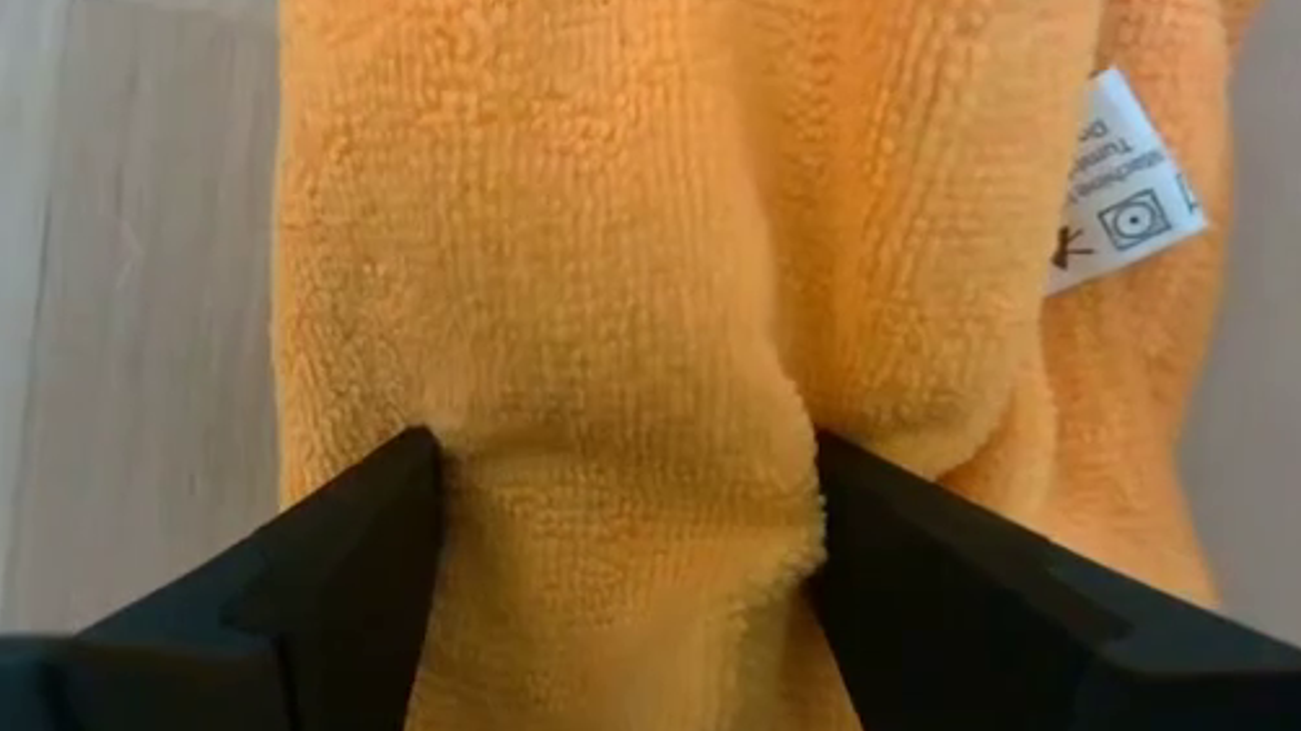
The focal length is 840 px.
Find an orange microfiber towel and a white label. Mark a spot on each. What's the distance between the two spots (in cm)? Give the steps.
Orange microfiber towel: at (680, 117), depth ≈ 8.9 cm
White label: at (1131, 203), depth ≈ 10.0 cm
Gap in the image plane ≈ 5.7 cm
Depth gap = 10.0 - 8.9 = 1.1 cm
Distance = sqrt(gap in the image plane^2 + depth gap^2) = sqrt(5.7^2 + 1.1^2) = 5.8 cm
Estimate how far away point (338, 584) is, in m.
0.069
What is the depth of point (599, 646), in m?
0.097
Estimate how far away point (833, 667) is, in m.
0.101
